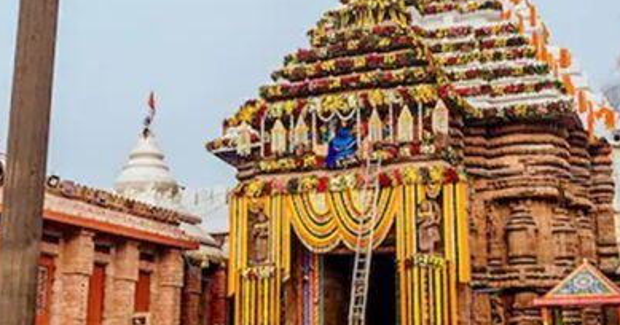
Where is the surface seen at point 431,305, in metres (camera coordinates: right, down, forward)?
(2.35, 2.76, 19.35)

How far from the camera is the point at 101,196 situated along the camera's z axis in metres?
21.1

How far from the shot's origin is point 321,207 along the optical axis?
2071cm

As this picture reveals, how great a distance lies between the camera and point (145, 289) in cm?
2291

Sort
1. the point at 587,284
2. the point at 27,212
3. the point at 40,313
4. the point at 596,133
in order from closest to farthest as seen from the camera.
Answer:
the point at 27,212 < the point at 587,284 < the point at 40,313 < the point at 596,133

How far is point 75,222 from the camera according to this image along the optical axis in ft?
63.9

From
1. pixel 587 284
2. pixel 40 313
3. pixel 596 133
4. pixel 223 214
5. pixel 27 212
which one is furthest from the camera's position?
pixel 223 214

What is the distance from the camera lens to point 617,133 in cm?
3189

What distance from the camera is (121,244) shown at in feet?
71.0

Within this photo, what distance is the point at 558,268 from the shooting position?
69.5ft

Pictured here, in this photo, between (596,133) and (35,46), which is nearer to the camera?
(35,46)

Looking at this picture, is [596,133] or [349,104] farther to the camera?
[596,133]

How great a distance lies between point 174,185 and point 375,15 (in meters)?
12.9

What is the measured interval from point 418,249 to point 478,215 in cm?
246

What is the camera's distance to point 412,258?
1972 centimetres

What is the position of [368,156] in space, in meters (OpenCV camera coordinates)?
(1.23, -0.12, 20.59)

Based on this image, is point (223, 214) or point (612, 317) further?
point (223, 214)

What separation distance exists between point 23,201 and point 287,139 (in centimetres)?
1018

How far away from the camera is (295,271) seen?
2162 cm

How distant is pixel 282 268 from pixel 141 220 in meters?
3.70

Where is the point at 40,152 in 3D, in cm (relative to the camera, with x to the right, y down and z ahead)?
(-343, -13, 1247)

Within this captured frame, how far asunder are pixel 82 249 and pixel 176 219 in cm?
406

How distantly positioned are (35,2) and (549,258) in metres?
12.8
